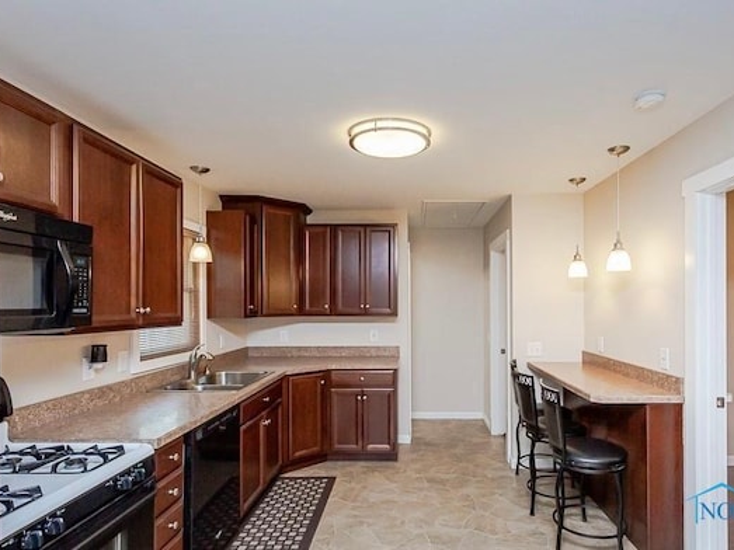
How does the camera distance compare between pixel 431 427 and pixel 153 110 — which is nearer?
pixel 153 110

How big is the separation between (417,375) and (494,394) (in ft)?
3.56

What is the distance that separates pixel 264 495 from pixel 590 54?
3457 mm

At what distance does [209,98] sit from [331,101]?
0.55 m

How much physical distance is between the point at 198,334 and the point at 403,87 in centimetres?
281

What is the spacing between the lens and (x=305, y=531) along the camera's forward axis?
3217 mm

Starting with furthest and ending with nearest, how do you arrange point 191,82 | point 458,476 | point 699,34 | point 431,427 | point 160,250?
point 431,427, point 458,476, point 160,250, point 191,82, point 699,34

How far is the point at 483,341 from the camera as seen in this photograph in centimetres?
613

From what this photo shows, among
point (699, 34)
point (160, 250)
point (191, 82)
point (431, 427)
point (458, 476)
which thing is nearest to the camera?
point (699, 34)

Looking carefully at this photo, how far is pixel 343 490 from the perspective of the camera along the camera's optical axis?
12.7ft

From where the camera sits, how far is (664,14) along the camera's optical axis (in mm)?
1601

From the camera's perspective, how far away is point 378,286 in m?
4.88

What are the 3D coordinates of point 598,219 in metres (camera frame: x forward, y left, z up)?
(3.90, -1.80, 0.43)

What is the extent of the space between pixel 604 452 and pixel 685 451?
40 cm

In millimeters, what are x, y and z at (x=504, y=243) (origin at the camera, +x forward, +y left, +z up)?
(4769, -1296, 297)

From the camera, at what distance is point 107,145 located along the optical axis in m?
2.39

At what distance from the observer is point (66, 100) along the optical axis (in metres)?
2.42

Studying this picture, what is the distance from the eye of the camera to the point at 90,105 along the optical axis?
2478 millimetres

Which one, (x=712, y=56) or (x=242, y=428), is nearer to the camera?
(x=712, y=56)

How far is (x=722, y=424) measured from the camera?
2.49m

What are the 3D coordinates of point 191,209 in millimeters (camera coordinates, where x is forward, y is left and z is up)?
(4038, 1345, 503)

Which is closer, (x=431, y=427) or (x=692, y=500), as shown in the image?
(x=692, y=500)

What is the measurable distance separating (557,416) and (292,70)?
2.22m
